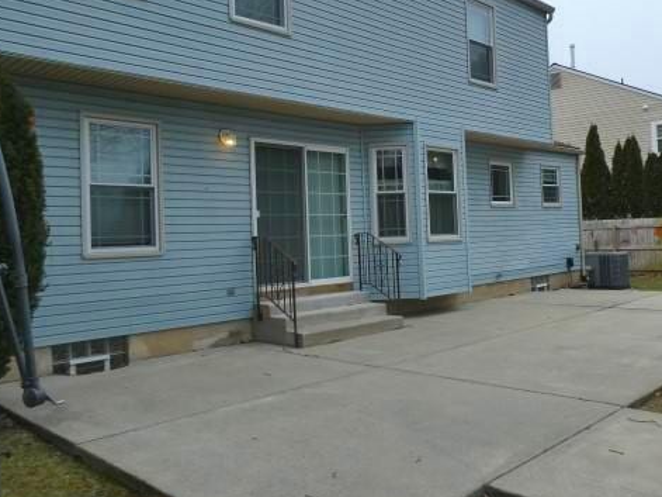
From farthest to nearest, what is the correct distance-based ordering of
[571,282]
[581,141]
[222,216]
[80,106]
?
[581,141] → [571,282] → [222,216] → [80,106]

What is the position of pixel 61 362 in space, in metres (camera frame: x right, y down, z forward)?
(-2.71, 1.14, 6.39)

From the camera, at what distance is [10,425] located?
15.8ft

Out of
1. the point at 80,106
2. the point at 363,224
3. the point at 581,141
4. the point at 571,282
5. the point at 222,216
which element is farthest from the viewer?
the point at 581,141

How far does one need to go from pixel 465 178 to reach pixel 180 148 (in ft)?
16.8

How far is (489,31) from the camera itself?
11.2 m

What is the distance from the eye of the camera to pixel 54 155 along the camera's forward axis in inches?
249

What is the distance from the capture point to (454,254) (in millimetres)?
10005

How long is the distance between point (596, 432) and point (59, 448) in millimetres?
3563

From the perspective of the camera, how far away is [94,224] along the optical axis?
6675mm

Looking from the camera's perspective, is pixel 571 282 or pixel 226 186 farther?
pixel 571 282

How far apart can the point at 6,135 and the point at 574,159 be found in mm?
12483

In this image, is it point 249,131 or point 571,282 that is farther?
point 571,282

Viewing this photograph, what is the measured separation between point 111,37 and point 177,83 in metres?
0.80

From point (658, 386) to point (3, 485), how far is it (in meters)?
4.76

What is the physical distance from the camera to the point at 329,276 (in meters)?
9.00

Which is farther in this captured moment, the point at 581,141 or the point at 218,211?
the point at 581,141

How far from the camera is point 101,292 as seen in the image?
6.63m

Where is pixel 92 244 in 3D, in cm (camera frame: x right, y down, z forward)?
(-252, -5, 663)

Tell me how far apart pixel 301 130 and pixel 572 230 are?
8138mm

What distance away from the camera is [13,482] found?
3.78 metres

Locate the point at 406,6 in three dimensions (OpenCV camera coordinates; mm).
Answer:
(1205, -3839, 9530)

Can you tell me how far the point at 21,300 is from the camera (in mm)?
2792
